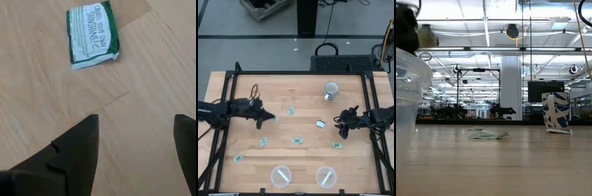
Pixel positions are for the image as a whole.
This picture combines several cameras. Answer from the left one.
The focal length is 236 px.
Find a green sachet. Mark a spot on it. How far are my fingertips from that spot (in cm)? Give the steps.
Where the fingertips would meet: pixel (135, 124), depth ≈ 10.9 cm
Green sachet: pixel (91, 35), depth ≈ 17.3 cm
Forward = object depth - fingertip depth = 17.3 - 10.9 = 6.4 cm
Right of the fingertips ≈ -2.6 cm
Down from the fingertips ≈ -5.5 cm
Distance = √(forward² + right² + down²) = √(6.4² + (-2.6)² + (-5.5)²) = 8.8 cm
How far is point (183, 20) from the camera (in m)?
0.167
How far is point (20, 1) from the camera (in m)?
0.202
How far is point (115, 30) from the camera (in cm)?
17.1
